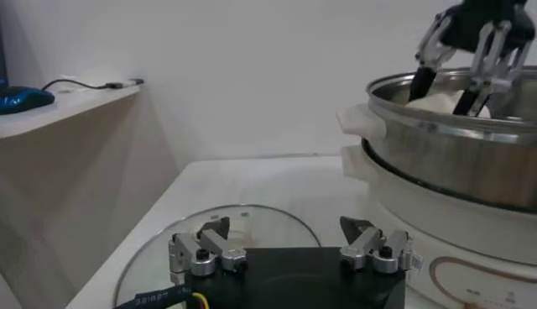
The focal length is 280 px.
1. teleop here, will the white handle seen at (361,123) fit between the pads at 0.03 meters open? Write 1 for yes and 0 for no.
0
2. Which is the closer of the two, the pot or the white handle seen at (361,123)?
The pot and the white handle seen at (361,123) differ in depth, and the closer of them is the pot.
